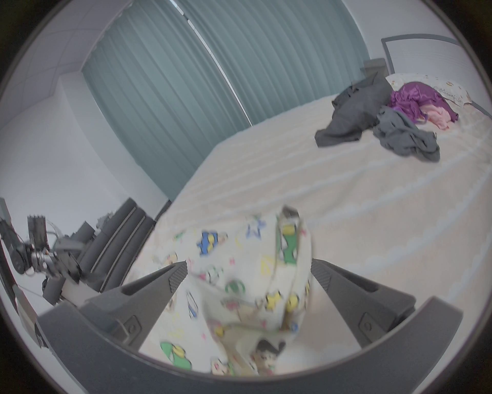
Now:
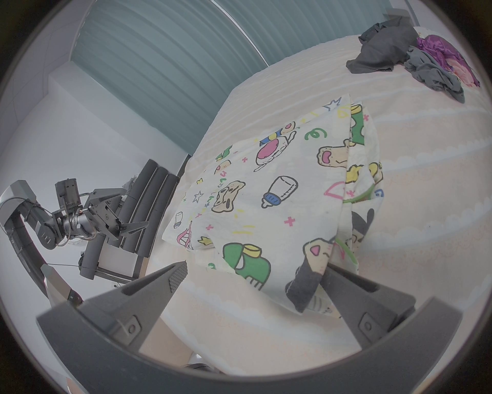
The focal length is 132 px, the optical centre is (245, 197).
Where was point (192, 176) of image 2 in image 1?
[161, 238]
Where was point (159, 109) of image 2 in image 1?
[147, 151]
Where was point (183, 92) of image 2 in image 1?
[171, 139]
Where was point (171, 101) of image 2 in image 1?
[159, 146]
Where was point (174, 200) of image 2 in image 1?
[140, 260]
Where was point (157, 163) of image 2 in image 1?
[136, 203]
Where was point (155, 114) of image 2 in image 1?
[142, 154]
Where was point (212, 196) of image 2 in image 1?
hidden
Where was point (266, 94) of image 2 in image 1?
[239, 162]
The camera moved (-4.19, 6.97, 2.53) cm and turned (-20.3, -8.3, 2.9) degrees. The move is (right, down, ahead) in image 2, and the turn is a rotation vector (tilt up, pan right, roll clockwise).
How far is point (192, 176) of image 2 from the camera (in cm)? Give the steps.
Match in image 1: (161, 238)
Lens distortion: too large to triangulate
Depth ≈ 39.9 cm
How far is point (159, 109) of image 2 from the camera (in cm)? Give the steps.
Match in image 1: (147, 151)
Lens distortion: too large to triangulate
Depth ≈ 137.8 cm
